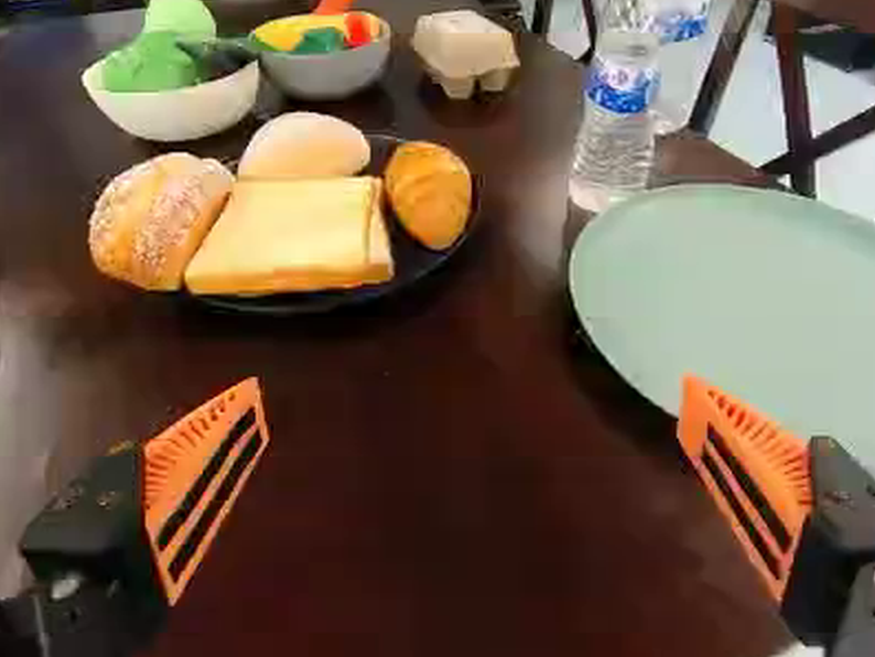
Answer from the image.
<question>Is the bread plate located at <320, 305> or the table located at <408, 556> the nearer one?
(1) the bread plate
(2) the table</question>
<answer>2</answer>
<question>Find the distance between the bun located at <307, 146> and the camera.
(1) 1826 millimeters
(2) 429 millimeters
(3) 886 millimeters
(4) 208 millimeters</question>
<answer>2</answer>
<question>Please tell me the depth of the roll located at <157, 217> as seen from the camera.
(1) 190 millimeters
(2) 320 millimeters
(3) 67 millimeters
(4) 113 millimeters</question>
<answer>2</answer>
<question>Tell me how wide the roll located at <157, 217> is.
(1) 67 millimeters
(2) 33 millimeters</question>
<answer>1</answer>
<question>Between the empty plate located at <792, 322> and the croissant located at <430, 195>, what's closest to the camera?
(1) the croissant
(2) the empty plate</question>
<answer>2</answer>
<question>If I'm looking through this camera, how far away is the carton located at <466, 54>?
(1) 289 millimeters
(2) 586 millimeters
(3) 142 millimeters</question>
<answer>2</answer>
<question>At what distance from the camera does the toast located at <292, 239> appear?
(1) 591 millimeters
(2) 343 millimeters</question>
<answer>2</answer>
